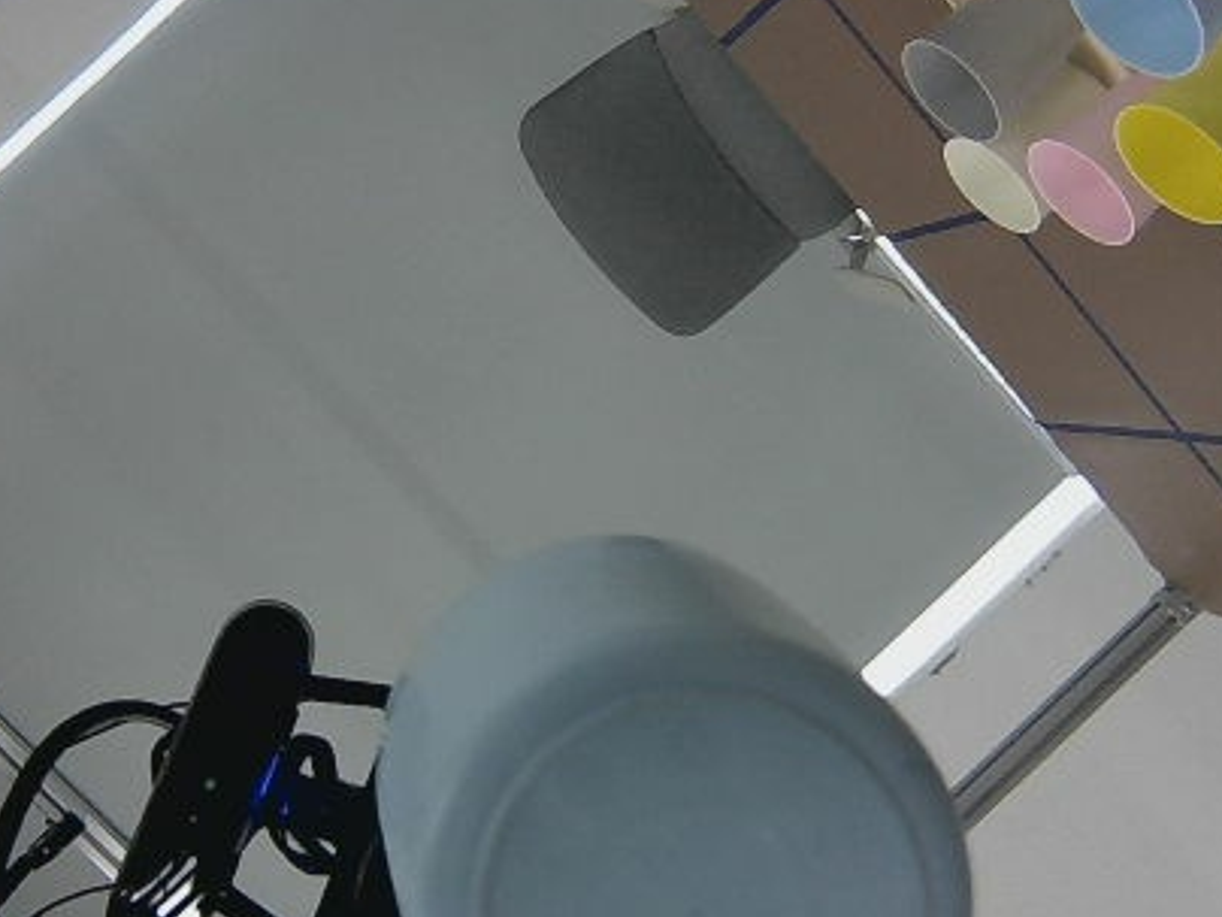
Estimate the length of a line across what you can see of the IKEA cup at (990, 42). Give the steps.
Physical span ≈ 6.7 cm
Endpoints: (965, 8), (1034, 100)
Apparent span = √((1034 − 965)² + (100 − 8)²) = 115 px
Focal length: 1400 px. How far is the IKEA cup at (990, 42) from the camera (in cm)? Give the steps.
Distance = focal length × physical span / apparent span = 1400 × 6.7 / 115 = 81.6 cm
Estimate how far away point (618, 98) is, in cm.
197.5
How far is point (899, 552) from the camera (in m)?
2.370
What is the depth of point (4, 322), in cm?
212.9
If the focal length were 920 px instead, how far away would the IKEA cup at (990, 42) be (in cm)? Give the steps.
Distance = focal length × physical span / apparent span = 920 × 6.7 / 115 = 53.6 cm
